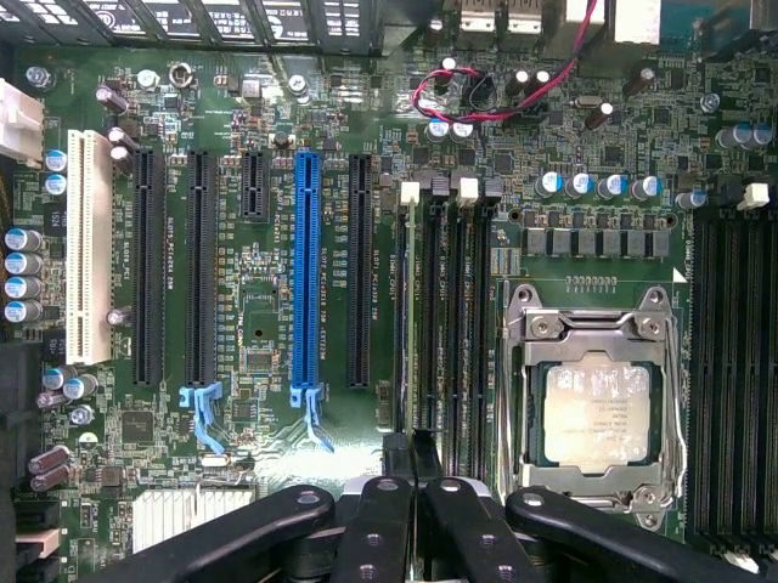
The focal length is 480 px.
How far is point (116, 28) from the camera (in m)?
0.176
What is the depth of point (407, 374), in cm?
18.9
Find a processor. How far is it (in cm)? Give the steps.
Pixel: (596, 414)
Opposite edges: (596, 352), (596, 473)
Span in the image = 473 − 352 = 121 px
Physical span ≈ 4.9 cm
Distance from the camera = focal length × physical span ÷ span in the image = 480 × 4.9 ÷ 121 = 19.4 cm
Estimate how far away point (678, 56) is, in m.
0.198
